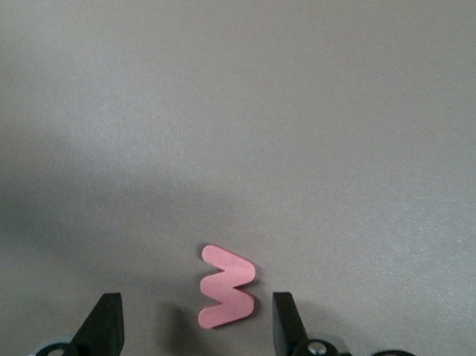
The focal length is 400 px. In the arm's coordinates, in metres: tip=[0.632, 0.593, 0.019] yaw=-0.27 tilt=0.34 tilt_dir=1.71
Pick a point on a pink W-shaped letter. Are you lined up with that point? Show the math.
Pink W-shaped letter: pixel (238, 305)
Where the gripper would land: (205, 301)
Offset right in the picture ≈ 0.016 m
Offset up in the picture ≈ -0.002 m
Picture right, in the arm's axes = (cos(yaw), sin(yaw)) = (cos(-0.27), sin(-0.27)) = (0.964, -0.267)
Picture up, in the arm's axes = (-sin(yaw), cos(yaw)) = (0.267, 0.964)
Move = offset right × picture right + offset up × picture up = 0.016 × (0.964, -0.267) + (-0.002) × (0.267, 0.964) = (0.015, -0.006) m
Goal = tip + move = (0.632, 0.593) + (0.015, -0.006) = (0.647, 0.587) m
Length of the move = √(0.015² + (-0.006)²) = 0.016 m
Lined up (within 0.02 m)? 0.016 < 0.02, so yes
